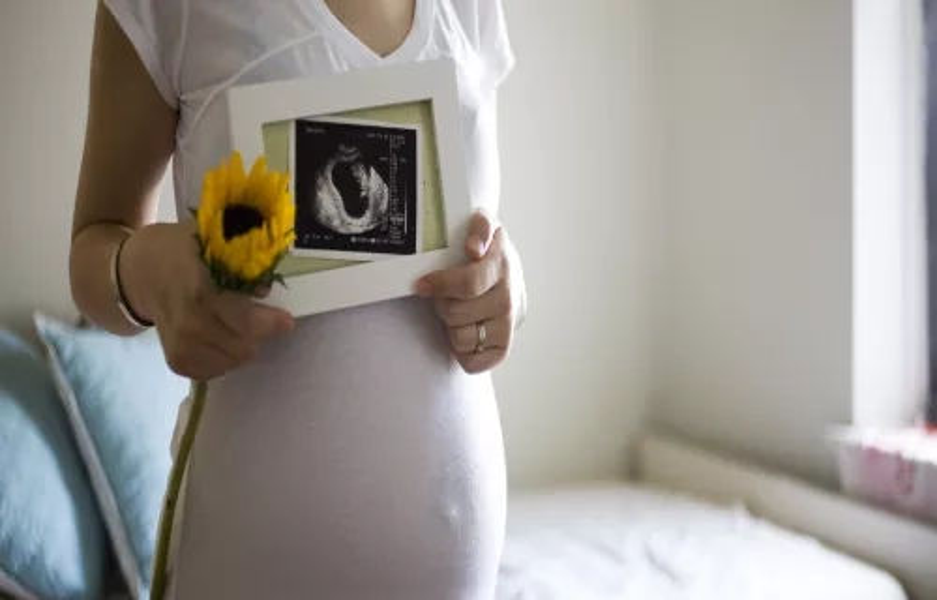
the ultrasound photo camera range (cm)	115
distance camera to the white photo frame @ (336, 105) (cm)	114
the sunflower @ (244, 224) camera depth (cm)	102
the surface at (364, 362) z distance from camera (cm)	116
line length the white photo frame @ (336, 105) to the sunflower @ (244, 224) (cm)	16
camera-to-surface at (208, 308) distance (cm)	108
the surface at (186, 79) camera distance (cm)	118
